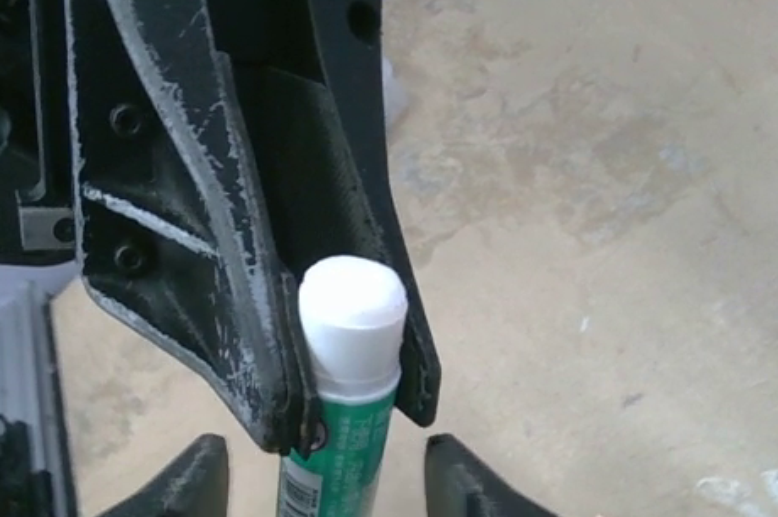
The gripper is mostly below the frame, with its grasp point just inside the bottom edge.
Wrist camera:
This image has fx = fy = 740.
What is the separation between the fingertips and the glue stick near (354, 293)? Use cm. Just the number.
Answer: 5.1
